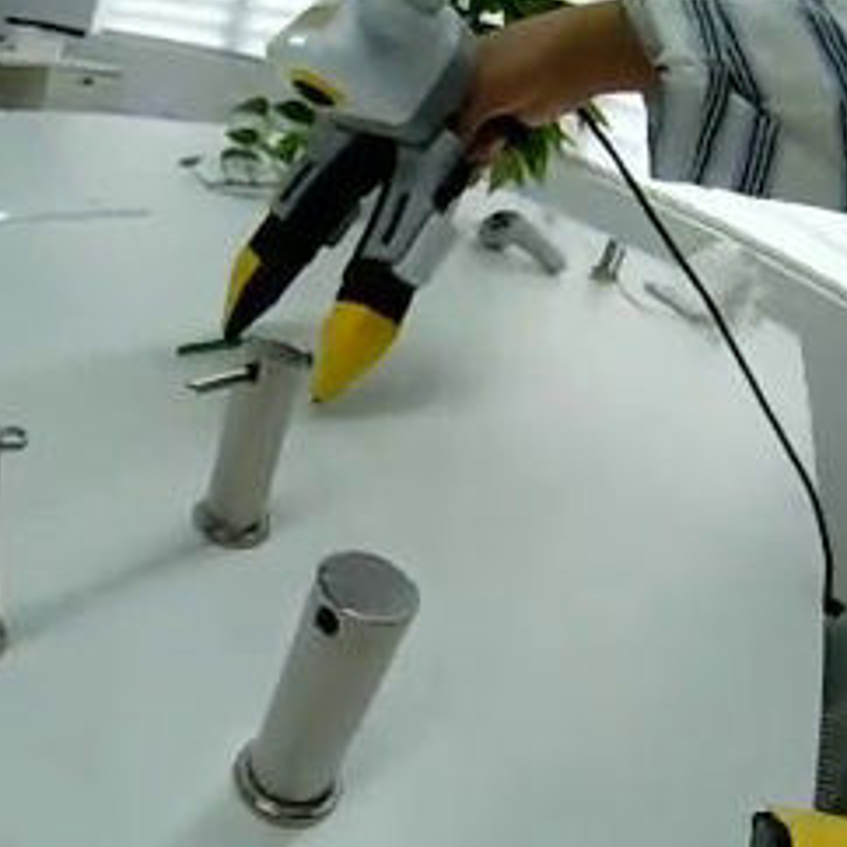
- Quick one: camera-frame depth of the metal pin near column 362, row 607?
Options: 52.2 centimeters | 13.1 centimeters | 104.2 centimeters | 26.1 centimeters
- 13.1 centimeters
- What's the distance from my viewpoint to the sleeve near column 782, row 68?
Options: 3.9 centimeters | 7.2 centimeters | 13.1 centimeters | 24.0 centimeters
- 24.0 centimeters
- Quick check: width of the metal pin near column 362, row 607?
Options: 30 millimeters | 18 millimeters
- 18 millimeters
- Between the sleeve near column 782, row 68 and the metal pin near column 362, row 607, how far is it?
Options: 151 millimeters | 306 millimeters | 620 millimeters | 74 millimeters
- 306 millimeters
